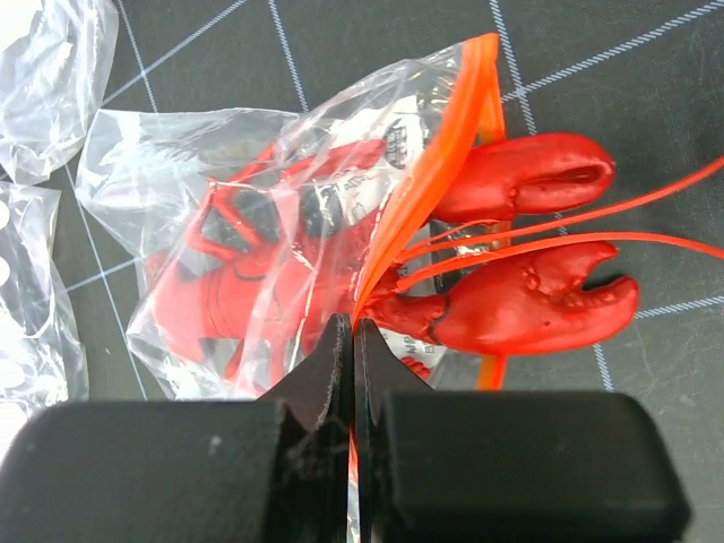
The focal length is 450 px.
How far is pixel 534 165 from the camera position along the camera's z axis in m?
0.170

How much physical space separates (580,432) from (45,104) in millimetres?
385

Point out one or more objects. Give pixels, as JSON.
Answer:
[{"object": "thin red-orange zipper strip", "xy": [447, 147]}]

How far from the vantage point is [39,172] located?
1.060 ft

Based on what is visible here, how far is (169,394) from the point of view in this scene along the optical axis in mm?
318

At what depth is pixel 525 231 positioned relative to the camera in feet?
0.647

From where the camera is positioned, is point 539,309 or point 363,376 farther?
point 539,309

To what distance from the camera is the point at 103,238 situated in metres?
0.325

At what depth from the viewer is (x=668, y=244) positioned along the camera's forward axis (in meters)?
0.180

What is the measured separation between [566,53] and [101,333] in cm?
36.0

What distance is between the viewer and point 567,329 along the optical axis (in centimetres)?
18.1

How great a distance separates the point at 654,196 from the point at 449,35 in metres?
0.113

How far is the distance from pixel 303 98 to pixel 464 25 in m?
0.089

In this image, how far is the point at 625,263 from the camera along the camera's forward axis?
18.8 centimetres

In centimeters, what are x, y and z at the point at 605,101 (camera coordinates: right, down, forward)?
(10.0, -7.1, 18.0)

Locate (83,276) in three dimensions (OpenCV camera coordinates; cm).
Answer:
(-21.8, 0.2, 34.2)

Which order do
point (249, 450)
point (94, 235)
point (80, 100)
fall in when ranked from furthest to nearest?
1. point (94, 235)
2. point (80, 100)
3. point (249, 450)

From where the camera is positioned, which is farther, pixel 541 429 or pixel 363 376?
pixel 363 376
